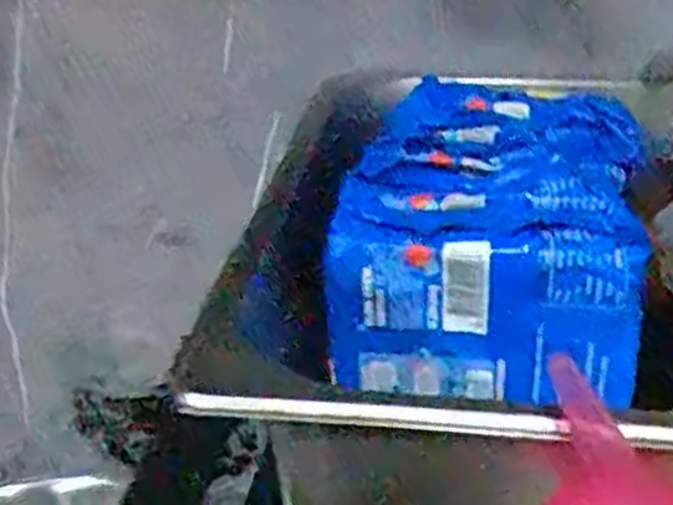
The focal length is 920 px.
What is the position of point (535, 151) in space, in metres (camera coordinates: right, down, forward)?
(0.092, -0.047, 0.430)

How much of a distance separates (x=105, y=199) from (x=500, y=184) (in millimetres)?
277

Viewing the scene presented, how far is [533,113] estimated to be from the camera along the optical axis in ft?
1.57

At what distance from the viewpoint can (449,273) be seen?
37.3cm

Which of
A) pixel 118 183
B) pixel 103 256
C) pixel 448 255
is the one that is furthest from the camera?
pixel 103 256

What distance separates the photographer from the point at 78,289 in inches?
25.78

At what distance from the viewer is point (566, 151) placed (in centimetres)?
43.1

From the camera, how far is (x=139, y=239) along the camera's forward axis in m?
0.63

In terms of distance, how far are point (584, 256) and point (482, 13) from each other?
0.20 m

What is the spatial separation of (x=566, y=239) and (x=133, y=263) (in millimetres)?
360

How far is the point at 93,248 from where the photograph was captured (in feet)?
2.02

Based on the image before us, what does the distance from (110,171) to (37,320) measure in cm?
17.4

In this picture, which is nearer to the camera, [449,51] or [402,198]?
[402,198]

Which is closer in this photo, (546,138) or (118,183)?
(546,138)

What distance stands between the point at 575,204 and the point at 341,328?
4.39 inches

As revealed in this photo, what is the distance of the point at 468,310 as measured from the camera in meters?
0.38

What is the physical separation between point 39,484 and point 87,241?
0.17 m

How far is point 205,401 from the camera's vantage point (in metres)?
0.26

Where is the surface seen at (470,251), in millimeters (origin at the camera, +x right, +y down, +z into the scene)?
(53, 0, 368)

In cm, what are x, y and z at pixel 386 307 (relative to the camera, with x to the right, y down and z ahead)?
(2.1, 2.3, 39.0)

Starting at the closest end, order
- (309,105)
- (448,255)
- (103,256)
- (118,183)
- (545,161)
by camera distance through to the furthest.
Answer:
1. (448,255)
2. (545,161)
3. (309,105)
4. (118,183)
5. (103,256)

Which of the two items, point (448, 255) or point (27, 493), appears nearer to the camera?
point (448, 255)

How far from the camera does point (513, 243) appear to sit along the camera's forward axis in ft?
1.22
